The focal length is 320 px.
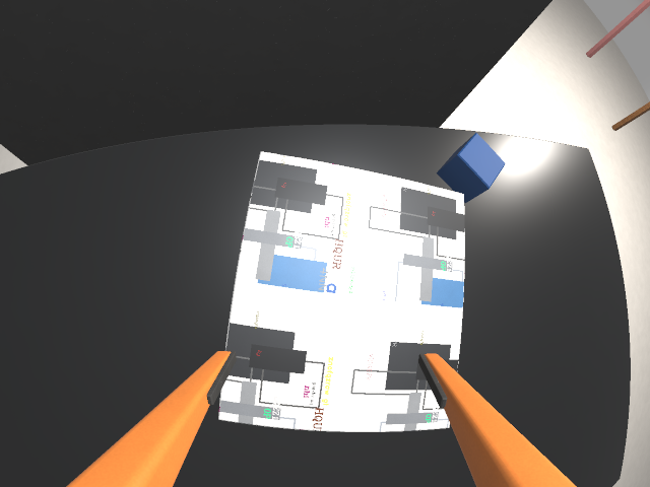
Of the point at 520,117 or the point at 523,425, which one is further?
the point at 520,117

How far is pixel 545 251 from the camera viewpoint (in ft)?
1.143

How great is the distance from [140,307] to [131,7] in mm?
507

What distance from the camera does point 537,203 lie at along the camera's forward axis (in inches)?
14.30

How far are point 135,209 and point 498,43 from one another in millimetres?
791

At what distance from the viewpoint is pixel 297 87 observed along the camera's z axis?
0.696m

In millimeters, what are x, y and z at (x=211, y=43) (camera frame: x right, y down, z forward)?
(-222, -394, 505)

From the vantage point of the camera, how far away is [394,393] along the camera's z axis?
0.673 feet

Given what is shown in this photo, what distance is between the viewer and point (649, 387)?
3.767 feet

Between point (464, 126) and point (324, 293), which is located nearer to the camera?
point (324, 293)

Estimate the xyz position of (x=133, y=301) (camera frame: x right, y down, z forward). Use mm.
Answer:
(-178, 54, 252)

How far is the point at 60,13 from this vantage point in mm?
303

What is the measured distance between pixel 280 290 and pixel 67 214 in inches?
10.02

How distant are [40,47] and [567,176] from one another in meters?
0.979

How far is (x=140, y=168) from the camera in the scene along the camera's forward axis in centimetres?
28.0

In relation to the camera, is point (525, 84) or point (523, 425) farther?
point (525, 84)

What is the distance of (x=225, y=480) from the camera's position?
0.228 metres

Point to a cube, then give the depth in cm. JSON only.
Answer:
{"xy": [471, 168], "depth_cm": 29.2}

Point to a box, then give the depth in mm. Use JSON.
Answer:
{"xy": [343, 299], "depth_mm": 214}
